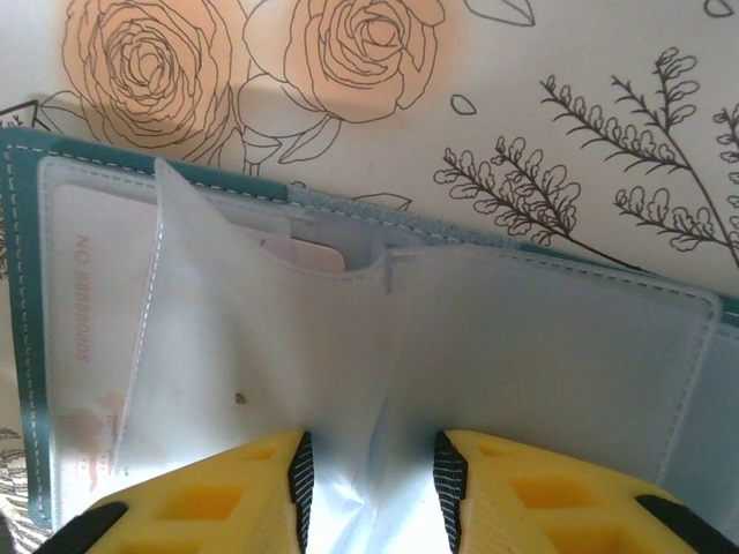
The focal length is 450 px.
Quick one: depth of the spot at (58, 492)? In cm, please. 10.8 cm
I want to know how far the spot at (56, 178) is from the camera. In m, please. 0.084 m
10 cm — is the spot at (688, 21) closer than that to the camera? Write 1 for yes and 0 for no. 1
